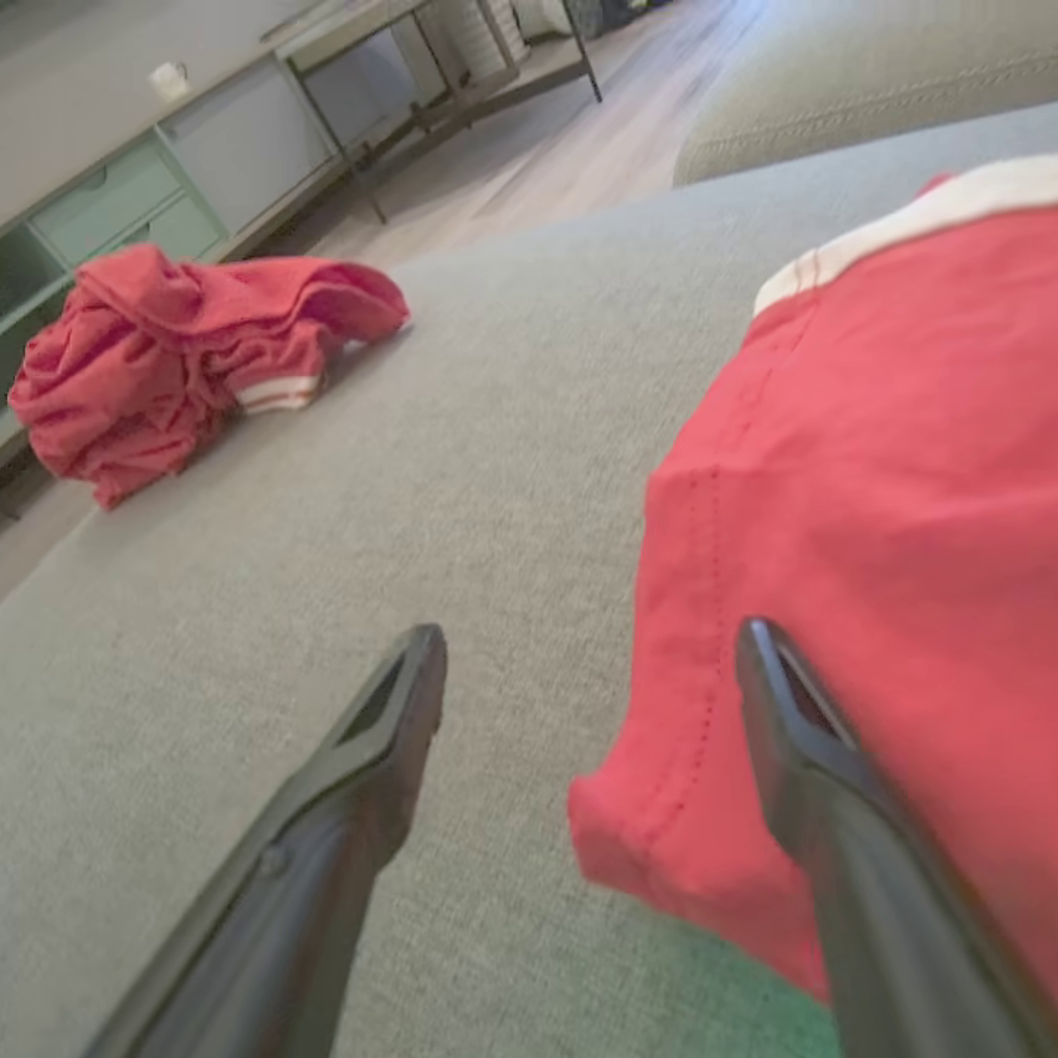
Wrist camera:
> The length of the garment near (184, 340) is what? (in centimeters)
Around 17.1 cm, longest side.
